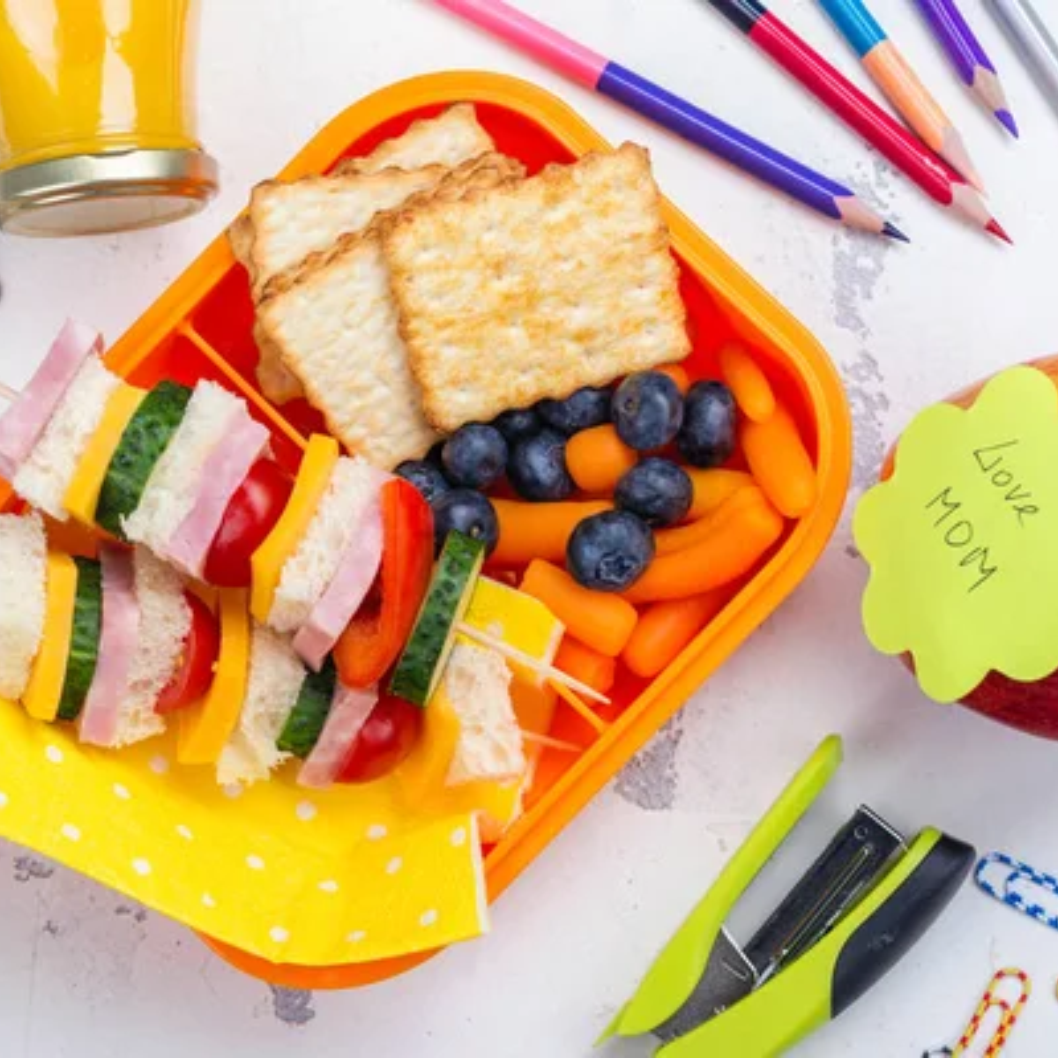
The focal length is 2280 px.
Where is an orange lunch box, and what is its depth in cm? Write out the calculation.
Pixel: (226, 358)
Opposite edges: (107, 358), (837, 517)
Apparent size = √((837 − 107)² + (517 − 358)²) = 747 px
Real size ≈ 18.3 cm
Distance = focal length × real size / apparent size = 2280 × 18.3 / 747 = 55.9 cm
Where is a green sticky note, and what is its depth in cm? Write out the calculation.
Pixel: (993, 535)
Opposite edges: (921, 686), (1056, 387)
Apparent size = √((1056 − 921)² + (686 − 387)²) = 328 px
Real size ≈ 7.3 cm
Distance = focal length × real size / apparent size = 2280 × 7.3 / 328 = 50.7 cm
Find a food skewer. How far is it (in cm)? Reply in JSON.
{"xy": [464, 628], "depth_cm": 52.7}
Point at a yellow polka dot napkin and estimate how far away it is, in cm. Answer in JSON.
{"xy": [226, 845], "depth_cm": 55.8}
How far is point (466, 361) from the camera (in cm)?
55.2
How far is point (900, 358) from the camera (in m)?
0.59
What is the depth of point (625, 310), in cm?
55.1
